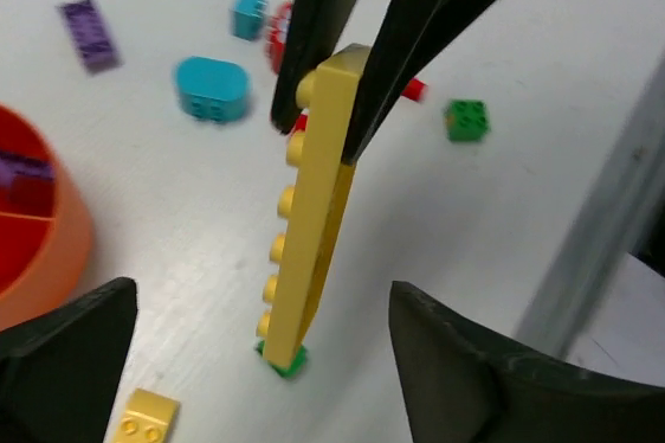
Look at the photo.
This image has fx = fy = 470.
measured depth of the green lego brick at <466, 116>: 41.1 cm
the green lego brick at <466, 116>_width: 3.7 cm
grip width for the purple brick at <82, 18>: 2.9 cm
estimated depth of the purple brick at <82, 18>: 40.5 cm
